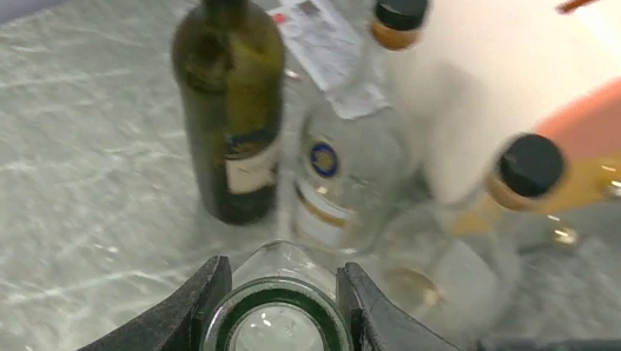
| depth of pixel <71, 160> | 490 mm |
| distance between pixel <103, 317> and pixel <384, 12> | 327 mm |
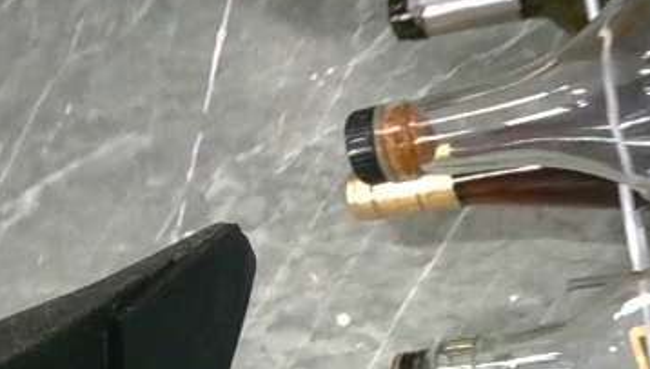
| depth of pixel <175, 362> | 126 mm |
| distance between pixel <246, 80> and pixel <175, 362> | 392 mm |
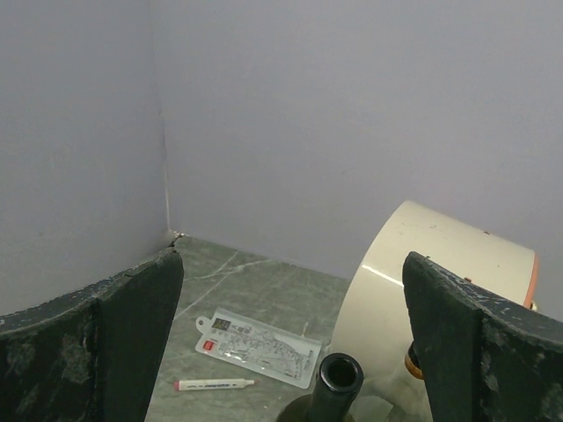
| depth of pixel <305, 134> | 588 mm |
| distance between pixel <464, 316> and pixel <259, 343> | 524 mm |
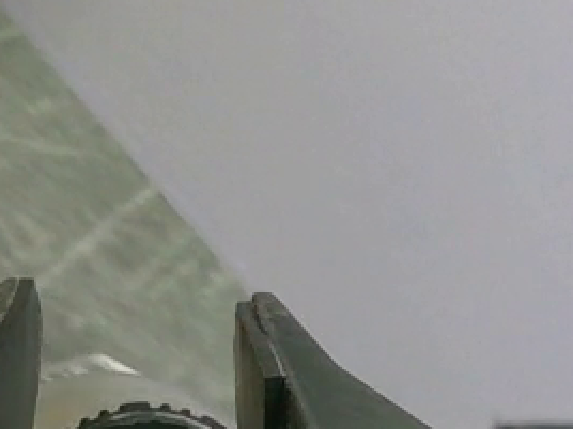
| depth of pixel <105, 237> | 620 mm |
| distance between pixel <105, 237> and pixel <527, 152> | 275 mm |
